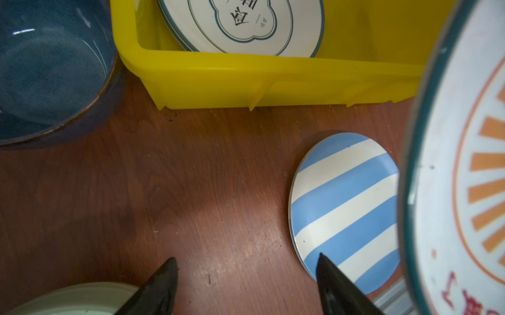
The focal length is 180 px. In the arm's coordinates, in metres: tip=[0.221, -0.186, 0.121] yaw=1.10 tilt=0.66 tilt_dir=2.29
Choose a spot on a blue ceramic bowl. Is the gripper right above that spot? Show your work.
Blue ceramic bowl: at (62, 80)
Going straight down, the gripper lands at: (218, 226)
Gap right in the picture ~ -0.149 m
Gap up in the picture ~ 0.134 m
Picture right, in the arm's axes = (cos(yaw), sin(yaw)) = (cos(1.10), sin(1.10)) = (0.454, 0.891)
Picture up, in the arm's axes = (-sin(yaw), cos(yaw)) = (-0.891, 0.454)
Move = gap right * picture right + gap up * picture up = -0.149 * (0.454, 0.891) + 0.134 * (-0.891, 0.454) = (-0.187, -0.072) m
Target = tip + move = (0.221, -0.186) + (-0.187, -0.072) = (0.034, -0.258) m
Length of the move = sqrt((-0.187)**2 + (-0.072)**2) = 0.200 m
Lined up (within 0.02 m)? 0.200 >= 0.02, so no
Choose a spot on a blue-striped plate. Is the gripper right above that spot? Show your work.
Blue-striped plate: at (344, 188)
Going straight down, the gripper lands at: (218, 226)
Gap right in the picture ~ 0.177 m
Gap up in the picture ~ 0.041 m
Picture right, in the arm's axes = (cos(yaw), sin(yaw)) = (cos(1.10), sin(1.10)) = (0.454, 0.891)
Picture up, in the arm's axes = (-sin(yaw), cos(yaw)) = (-0.891, 0.454)
Move = gap right * picture right + gap up * picture up = 0.177 * (0.454, 0.891) + 0.041 * (-0.891, 0.454) = (0.044, 0.176) m
Target = tip + move = (0.221, -0.186) + (0.044, 0.176) = (0.265, -0.010) m
Length of the move = sqrt(0.044**2 + 0.176**2) = 0.181 m
Lined up (within 0.02 m)? 0.181 >= 0.02, so no
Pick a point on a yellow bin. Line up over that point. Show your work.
Yellow bin: at (367, 64)
Going straight down, the gripper lands at: (218, 226)
Gap right in the picture ~ 0.114 m
Gap up in the picture ~ 0.140 m
Picture right, in the arm's axes = (cos(yaw), sin(yaw)) = (cos(1.10), sin(1.10)) = (0.454, 0.891)
Picture up, in the arm's axes = (-sin(yaw), cos(yaw)) = (-0.891, 0.454)
Move = gap right * picture right + gap up * picture up = 0.114 * (0.454, 0.891) + 0.140 * (-0.891, 0.454) = (-0.073, 0.165) m
Target = tip + move = (0.221, -0.186) + (-0.073, 0.165) = (0.148, -0.021) m
Length of the move = sqrt((-0.073)**2 + 0.165**2) = 0.180 m
Lined up before the move (within 0.02 m)? 0.180 >= 0.02, so no
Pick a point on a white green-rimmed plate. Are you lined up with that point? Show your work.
White green-rimmed plate: at (279, 27)
Going straight down, the gripper lands at: (218, 226)
Gap right in the picture ~ 0.069 m
Gap up in the picture ~ 0.229 m
Picture right, in the arm's axes = (cos(yaw), sin(yaw)) = (cos(1.10), sin(1.10)) = (0.454, 0.891)
Picture up, in the arm's axes = (-sin(yaw), cos(yaw)) = (-0.891, 0.454)
Move = gap right * picture right + gap up * picture up = 0.069 * (0.454, 0.891) + 0.229 * (-0.891, 0.454) = (-0.173, 0.165) m
Target = tip + move = (0.221, -0.186) + (-0.173, 0.165) = (0.048, -0.021) m
Length of the move = sqrt((-0.173)**2 + 0.165**2) = 0.239 m
Lined up (within 0.02 m)? 0.239 >= 0.02, so no
